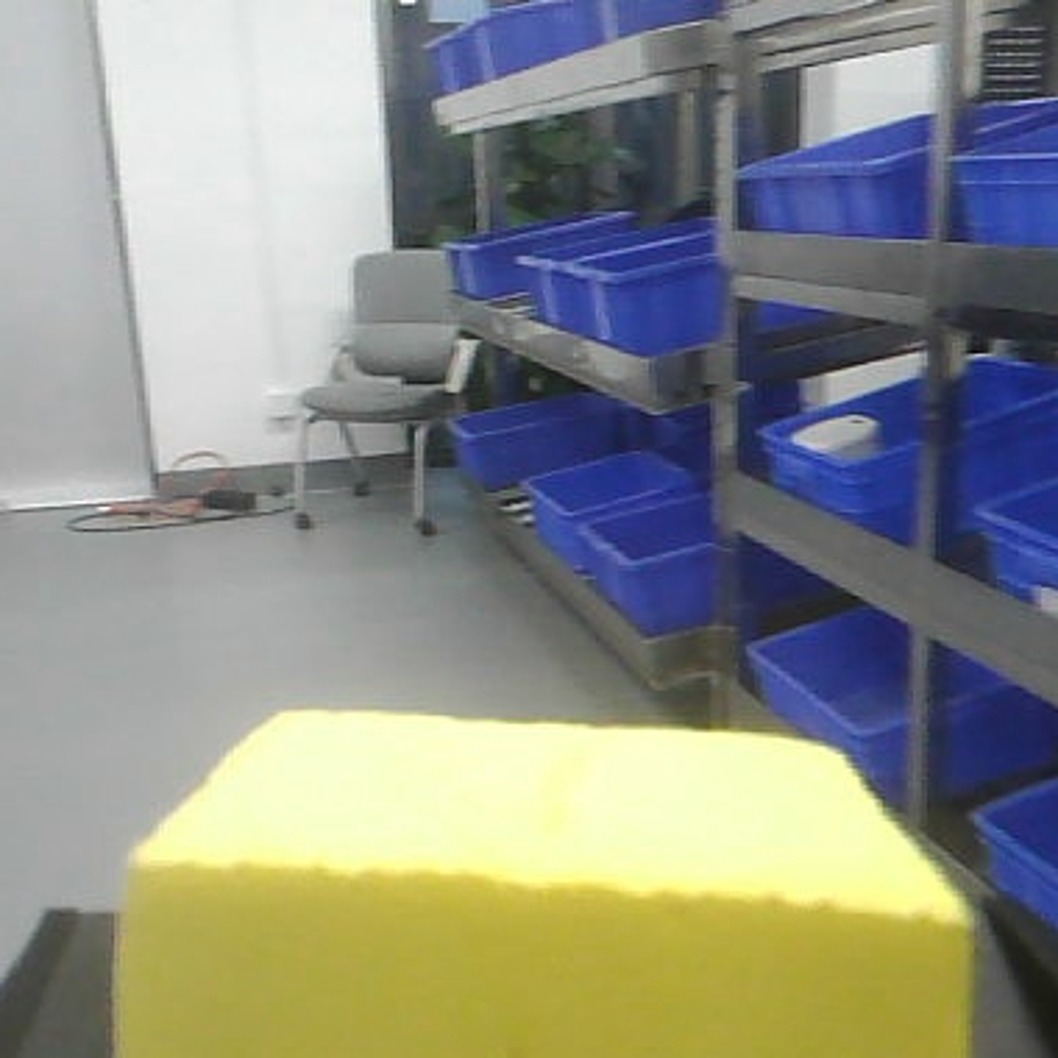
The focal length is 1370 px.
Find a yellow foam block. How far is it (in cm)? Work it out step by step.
Position in the image: (535, 1031)
Endpoints: (115, 1023), (970, 1023)
Apparent size = 970 - 115 = 855 px
Actual size: about 4.9 cm
Depth = focal length * actual size / apparent size = 1370 * 4.9 / 855 = 7.9 cm
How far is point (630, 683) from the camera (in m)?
2.87
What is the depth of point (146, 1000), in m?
0.08
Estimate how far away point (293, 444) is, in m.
4.47
